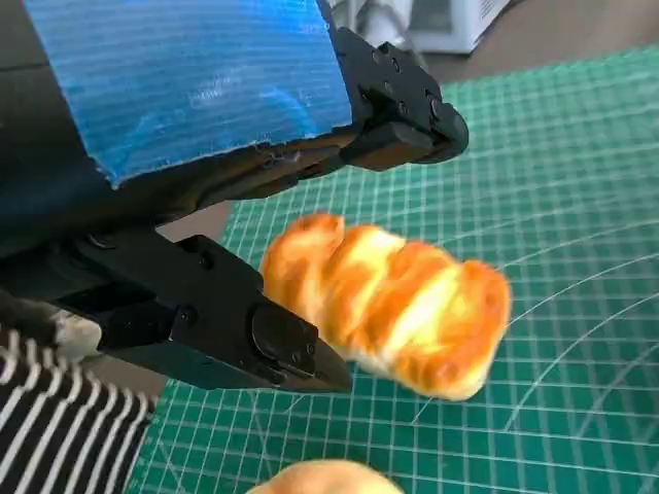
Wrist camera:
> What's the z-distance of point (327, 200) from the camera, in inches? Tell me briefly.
From the viewpoint of this photo, point (327, 200) is 10.4 in away.
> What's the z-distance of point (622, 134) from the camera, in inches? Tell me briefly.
From the viewpoint of this photo, point (622, 134) is 8.6 in away.
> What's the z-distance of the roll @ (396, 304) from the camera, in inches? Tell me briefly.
From the viewpoint of this photo, the roll @ (396, 304) is 6.3 in away.
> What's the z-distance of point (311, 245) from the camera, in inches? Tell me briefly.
From the viewpoint of this photo, point (311, 245) is 7.5 in away.
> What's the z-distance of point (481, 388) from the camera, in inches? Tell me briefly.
From the viewpoint of this photo, point (481, 388) is 6.7 in away.
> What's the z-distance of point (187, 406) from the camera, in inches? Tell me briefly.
From the viewpoint of this photo, point (187, 406) is 8.3 in away.
